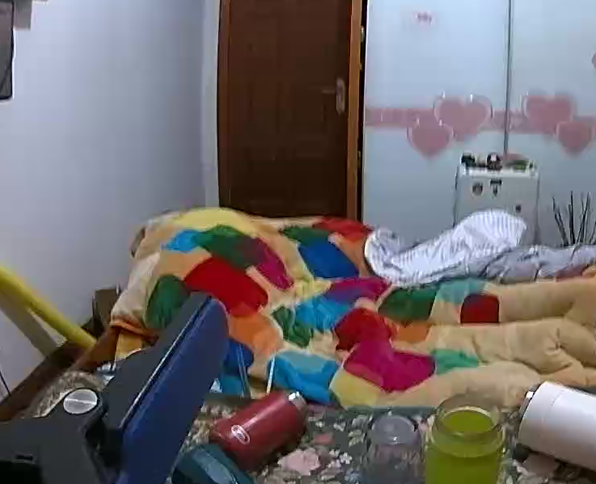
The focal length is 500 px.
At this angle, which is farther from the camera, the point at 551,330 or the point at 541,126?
the point at 541,126

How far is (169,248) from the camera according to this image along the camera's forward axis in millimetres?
1151

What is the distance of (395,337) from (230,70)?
2494mm

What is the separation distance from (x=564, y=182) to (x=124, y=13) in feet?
7.503

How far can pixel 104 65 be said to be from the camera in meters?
1.935

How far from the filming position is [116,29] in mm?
1971

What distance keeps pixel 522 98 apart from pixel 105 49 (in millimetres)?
1963

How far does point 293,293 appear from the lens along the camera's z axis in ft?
3.839

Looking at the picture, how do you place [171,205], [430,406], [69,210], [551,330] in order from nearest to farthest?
[430,406]
[551,330]
[69,210]
[171,205]

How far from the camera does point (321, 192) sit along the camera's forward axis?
3.129 m

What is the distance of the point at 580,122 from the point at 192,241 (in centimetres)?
198.6

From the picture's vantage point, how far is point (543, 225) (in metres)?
2.286

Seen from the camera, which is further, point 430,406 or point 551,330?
point 551,330

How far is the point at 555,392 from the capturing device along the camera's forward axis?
498mm

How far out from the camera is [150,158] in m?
2.482

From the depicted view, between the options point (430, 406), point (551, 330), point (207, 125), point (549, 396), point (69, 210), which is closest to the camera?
point (549, 396)

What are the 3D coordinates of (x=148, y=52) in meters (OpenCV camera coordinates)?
(-0.795, -0.912, 2.314)

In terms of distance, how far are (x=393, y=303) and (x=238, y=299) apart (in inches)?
13.54

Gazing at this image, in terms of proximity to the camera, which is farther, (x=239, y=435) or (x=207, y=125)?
(x=207, y=125)

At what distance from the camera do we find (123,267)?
2252 millimetres

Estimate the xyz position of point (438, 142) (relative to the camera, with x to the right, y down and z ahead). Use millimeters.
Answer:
(683, -484, 2325)

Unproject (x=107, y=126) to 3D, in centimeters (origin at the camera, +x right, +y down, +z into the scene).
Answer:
(-85.2, -46.3, 202.6)

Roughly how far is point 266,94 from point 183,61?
0.586 metres
